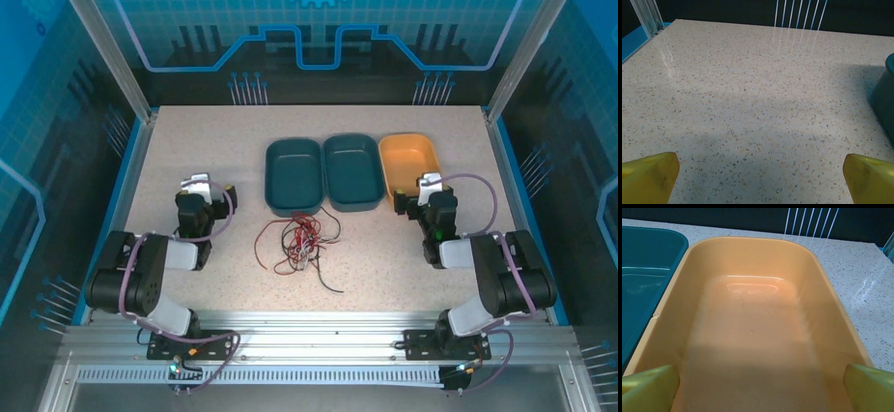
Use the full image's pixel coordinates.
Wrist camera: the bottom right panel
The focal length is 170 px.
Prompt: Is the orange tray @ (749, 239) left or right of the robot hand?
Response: left

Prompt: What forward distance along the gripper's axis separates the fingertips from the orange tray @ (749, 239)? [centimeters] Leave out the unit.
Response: 18.8

